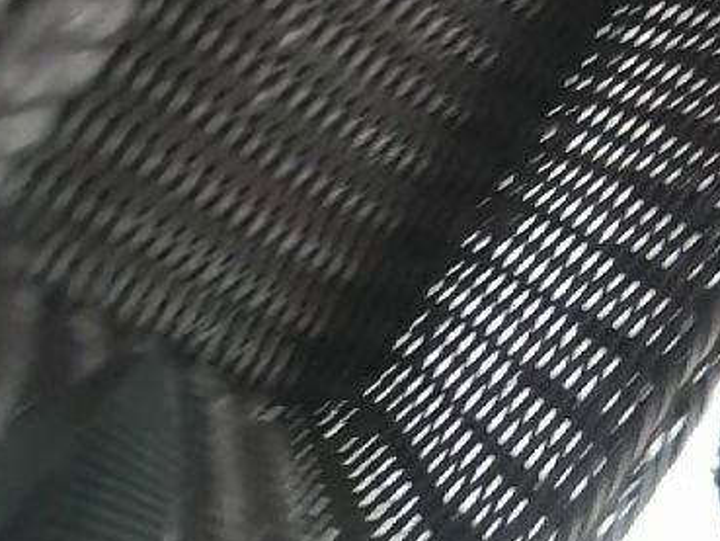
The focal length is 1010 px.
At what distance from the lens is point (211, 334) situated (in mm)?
311

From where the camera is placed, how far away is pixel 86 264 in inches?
11.56

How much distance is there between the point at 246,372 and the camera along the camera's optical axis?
31.8cm

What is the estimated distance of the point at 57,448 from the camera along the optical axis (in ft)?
0.299

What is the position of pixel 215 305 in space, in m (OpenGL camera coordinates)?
(-0.043, -0.010, -0.308)

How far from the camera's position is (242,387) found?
319mm

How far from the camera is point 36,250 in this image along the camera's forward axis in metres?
0.288

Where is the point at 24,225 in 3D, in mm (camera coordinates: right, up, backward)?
(-90, 13, -285)

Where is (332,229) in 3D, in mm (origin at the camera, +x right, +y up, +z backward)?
(-8, 13, -311)

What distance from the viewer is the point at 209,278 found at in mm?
305

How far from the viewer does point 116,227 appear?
292 mm

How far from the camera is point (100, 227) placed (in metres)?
0.291
